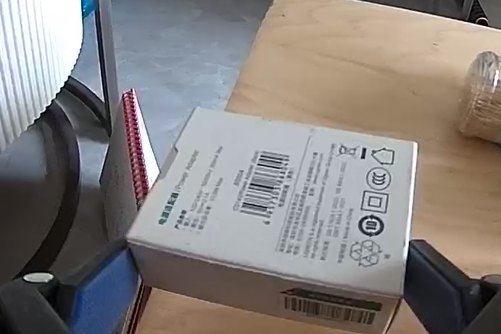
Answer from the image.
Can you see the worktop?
yep

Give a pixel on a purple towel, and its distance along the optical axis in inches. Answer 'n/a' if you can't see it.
n/a

